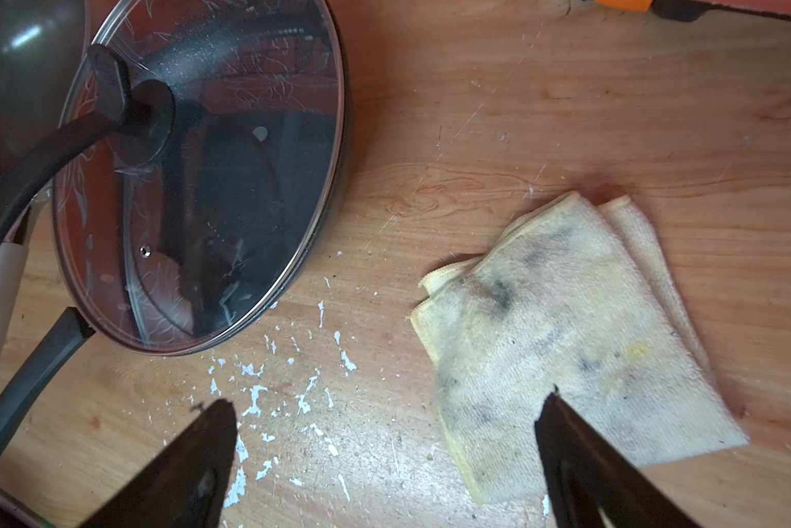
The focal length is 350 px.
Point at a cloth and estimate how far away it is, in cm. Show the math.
Pixel: (561, 346)
Opposite edges: (438, 417), (685, 306)
Size in pixels = sqrt((685 - 438)**2 + (417 - 306)**2) = 271 px
Physical size ~ 16.8 cm
Distance = focal length * physical size / size in pixels = 350 * 16.8 / 271 = 21.7 cm
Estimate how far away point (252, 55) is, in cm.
27.6
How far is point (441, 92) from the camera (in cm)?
29.0
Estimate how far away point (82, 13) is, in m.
0.43
